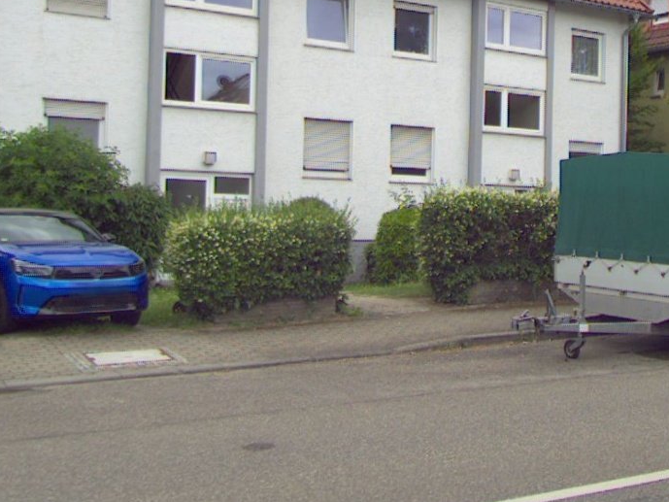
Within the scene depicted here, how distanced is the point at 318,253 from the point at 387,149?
986 cm

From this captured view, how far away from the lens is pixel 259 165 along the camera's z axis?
19834 mm

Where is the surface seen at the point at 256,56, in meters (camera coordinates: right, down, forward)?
(-1.59, -3.85, 19.55)

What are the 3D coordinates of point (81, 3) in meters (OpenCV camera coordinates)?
(-4.81, -4.52, 18.11)

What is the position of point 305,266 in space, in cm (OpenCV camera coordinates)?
(-35, 17, 1209)

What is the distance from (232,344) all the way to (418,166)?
14268 millimetres

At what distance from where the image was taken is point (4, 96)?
1748 centimetres

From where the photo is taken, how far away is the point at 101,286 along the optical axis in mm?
10784

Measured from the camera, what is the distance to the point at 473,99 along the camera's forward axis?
2239cm

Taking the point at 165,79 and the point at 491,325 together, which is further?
the point at 165,79

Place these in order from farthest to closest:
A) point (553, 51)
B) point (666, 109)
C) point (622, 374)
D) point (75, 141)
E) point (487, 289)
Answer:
point (666, 109), point (553, 51), point (75, 141), point (487, 289), point (622, 374)

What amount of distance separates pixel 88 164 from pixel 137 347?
7.26m

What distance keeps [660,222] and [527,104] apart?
14.4m

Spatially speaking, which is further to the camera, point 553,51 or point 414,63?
point 553,51

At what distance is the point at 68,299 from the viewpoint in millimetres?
10605

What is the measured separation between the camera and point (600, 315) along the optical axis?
35.9 feet

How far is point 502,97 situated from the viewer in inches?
902

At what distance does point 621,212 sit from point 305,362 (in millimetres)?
3739

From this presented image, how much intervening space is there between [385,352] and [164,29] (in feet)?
34.8

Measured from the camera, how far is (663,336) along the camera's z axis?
1140cm

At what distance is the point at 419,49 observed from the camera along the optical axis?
868 inches

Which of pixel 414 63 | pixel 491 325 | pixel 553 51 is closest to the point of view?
pixel 491 325

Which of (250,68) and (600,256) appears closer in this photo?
(600,256)
